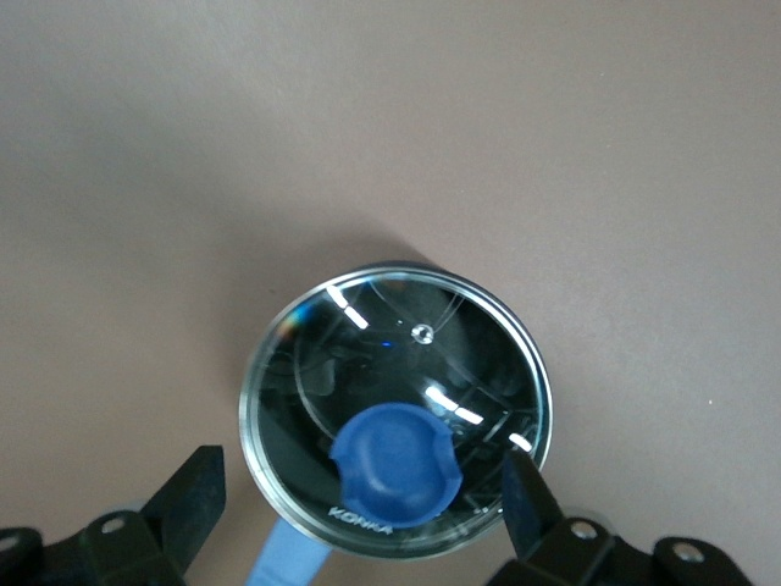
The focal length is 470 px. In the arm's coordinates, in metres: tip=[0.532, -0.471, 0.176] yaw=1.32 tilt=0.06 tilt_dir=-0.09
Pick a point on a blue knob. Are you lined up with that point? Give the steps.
Blue knob: pixel (393, 464)
Spot straight below the gripper: (370, 418)
Offset right in the image: about 0.010 m
Offset up in the image: about -0.021 m
Image right, in the arm's axes = (cos(yaw), sin(yaw)) = (cos(1.32), sin(1.32)) = (0.248, 0.969)
Image up, in the arm's axes = (-sin(yaw), cos(yaw)) = (-0.969, 0.248)
Move = offset right * image right + offset up * image up = 0.010 * (0.248, 0.969) + (-0.021) * (-0.969, 0.248) = (0.023, 0.004) m
New position = tip + move = (0.532, -0.471) + (0.023, 0.004) = (0.555, -0.467) m
Length of the move = sqrt(0.023^2 + 0.004^2) = 0.023 m
Lined up (within 0.02 m)? 0.023 >= 0.02, so no
